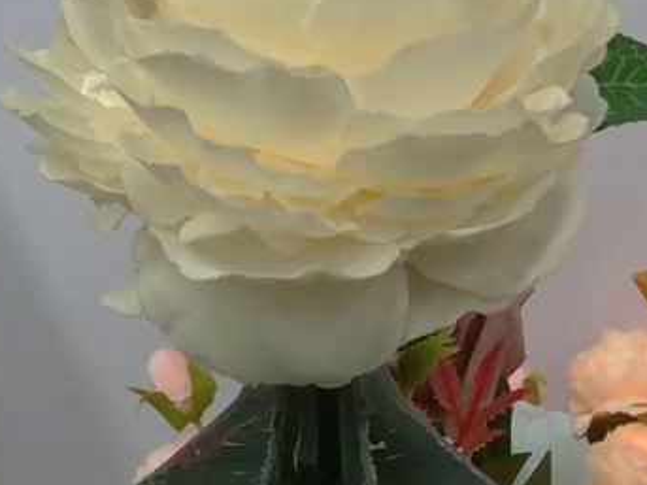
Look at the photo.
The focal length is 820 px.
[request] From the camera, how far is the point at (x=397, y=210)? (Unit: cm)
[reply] The z-distance from the camera to the point at (x=397, y=210) is 7.9 centimeters.
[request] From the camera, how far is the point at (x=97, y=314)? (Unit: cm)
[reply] The z-distance from the camera to the point at (x=97, y=314) is 60.0 centimeters.
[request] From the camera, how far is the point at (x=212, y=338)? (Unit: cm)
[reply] The z-distance from the camera to the point at (x=212, y=338) is 8.6 centimeters.
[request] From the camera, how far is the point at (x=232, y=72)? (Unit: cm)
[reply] The z-distance from the camera to the point at (x=232, y=72) is 8.0 centimeters.
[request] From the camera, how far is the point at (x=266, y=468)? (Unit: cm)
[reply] The z-distance from the camera to the point at (x=266, y=468) is 8.5 centimeters.
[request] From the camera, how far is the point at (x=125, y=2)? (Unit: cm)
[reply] The z-distance from the camera to the point at (x=125, y=2) is 8.6 centimeters.
